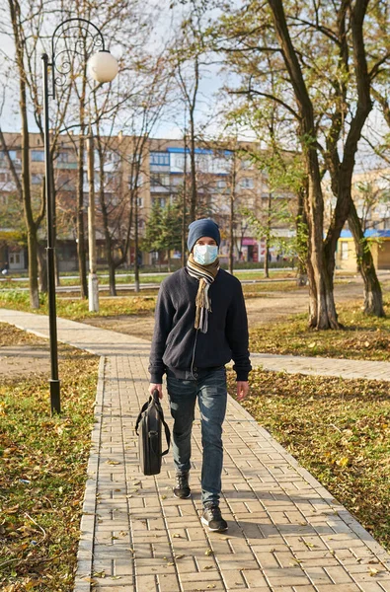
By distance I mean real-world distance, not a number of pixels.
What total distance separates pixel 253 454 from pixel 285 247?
10081 millimetres

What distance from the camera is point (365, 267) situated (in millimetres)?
18938

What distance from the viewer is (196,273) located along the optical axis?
465cm

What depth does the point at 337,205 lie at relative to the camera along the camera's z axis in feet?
52.1

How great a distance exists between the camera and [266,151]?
1741cm

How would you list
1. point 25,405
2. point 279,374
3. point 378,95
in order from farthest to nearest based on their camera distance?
1. point 378,95
2. point 279,374
3. point 25,405

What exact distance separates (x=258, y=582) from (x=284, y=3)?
17537 millimetres

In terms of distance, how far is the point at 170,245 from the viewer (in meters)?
62.2

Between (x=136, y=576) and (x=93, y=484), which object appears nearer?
(x=136, y=576)

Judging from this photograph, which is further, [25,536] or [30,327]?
[30,327]

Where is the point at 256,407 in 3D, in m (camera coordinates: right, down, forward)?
(0.76, 1.38, 8.75)

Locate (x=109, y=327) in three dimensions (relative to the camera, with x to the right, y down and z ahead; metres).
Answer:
(-2.27, 0.82, 18.62)

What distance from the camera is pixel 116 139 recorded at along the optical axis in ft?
129

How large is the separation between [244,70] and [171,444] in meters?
17.4

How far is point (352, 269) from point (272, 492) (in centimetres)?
5488

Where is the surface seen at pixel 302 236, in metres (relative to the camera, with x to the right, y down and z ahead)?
(2.39, -1.33, 15.62)

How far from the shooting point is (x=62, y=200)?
2072 inches

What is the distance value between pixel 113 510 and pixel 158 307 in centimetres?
148

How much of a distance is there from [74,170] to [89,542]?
5340 cm

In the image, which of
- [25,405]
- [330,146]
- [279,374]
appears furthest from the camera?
[330,146]

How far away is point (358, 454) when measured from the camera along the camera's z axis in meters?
6.54

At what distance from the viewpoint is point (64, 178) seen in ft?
200

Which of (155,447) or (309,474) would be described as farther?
(309,474)
